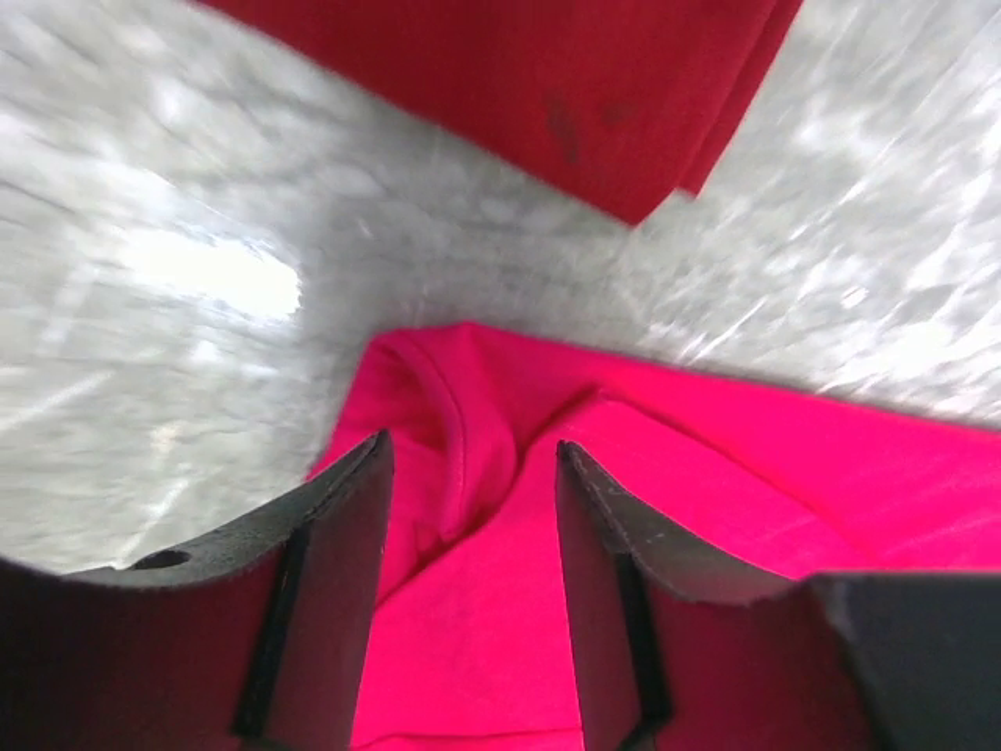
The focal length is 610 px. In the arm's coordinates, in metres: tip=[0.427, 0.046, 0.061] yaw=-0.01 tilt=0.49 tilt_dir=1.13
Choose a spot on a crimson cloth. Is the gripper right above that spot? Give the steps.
Crimson cloth: at (801, 484)
Where the gripper would land: (454, 393)
Error right in the image ≈ 0.134 m
Error up in the image ≈ -0.056 m
Image right, in the arm's axes = (cos(yaw), sin(yaw)) = (cos(-0.01), sin(-0.01)) = (1.000, -0.010)
Image up, in the arm's axes = (-sin(yaw), cos(yaw)) = (0.010, 1.000)
Move = error right · image right + error up · image up = 0.134 · (1.000, -0.010) + (-0.056) · (0.010, 1.000) = (0.133, -0.057) m
New position = tip + move = (0.427, 0.046) + (0.133, -0.057) = (0.560, -0.011) m
Distance to move = √(0.133² + (-0.057)²) = 0.145 m
Lined up (within 0.02 m)? 0.145 ≥ 0.02, so no
